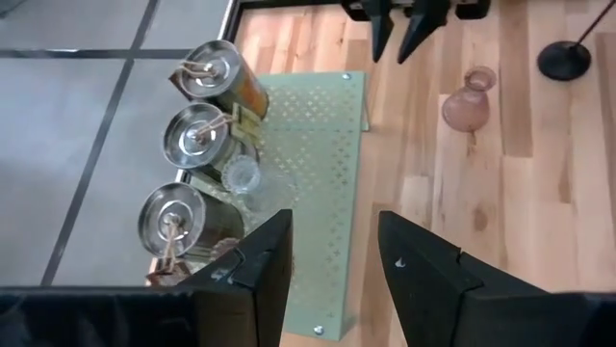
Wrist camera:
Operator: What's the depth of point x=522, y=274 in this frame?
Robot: about 41.6 cm
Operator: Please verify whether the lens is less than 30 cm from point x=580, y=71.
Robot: no
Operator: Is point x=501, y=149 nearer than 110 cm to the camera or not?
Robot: yes
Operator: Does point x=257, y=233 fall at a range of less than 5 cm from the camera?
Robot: no
